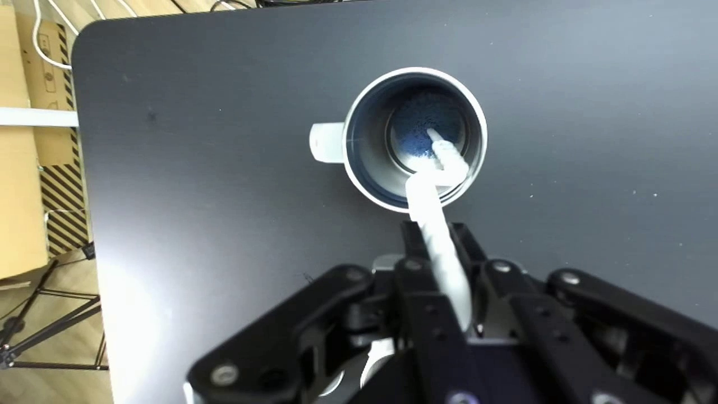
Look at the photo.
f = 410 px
What's the camera-distance offset of the point at x=8, y=51 beyond the table @ x=225, y=140 in centimetres?
62.9 cm
Could you check if the point at x=591, y=59 is closer to the camera than 17 cm? (yes/no)
no
i need the depth for the point at x=589, y=304
Measure in centimetres.
11.1 cm
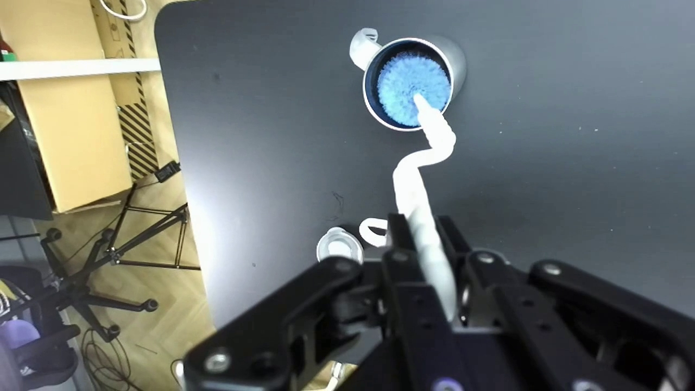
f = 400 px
What's the camera-distance offset of the point at x=367, y=175 beyond the flask @ x=459, y=63 in centimetres?
14.0 cm
Could you check if the point at x=673, y=145 is closer to the camera than 22 cm? (yes/no)
no
i need the depth for the point at x=282, y=139
Measure in centimetres.
68.8 cm
